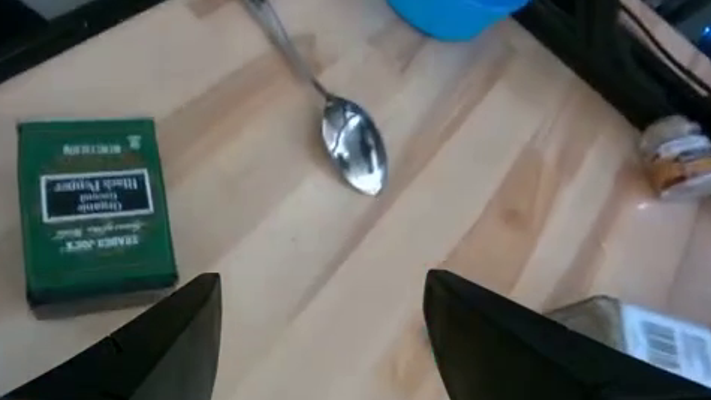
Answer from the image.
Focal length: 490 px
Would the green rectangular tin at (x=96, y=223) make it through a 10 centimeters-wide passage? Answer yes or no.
yes
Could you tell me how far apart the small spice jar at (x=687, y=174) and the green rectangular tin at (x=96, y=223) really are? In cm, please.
40.3 centimeters
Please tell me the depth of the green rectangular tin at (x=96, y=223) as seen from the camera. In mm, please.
199 millimeters
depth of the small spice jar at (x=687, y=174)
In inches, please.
13.9 inches
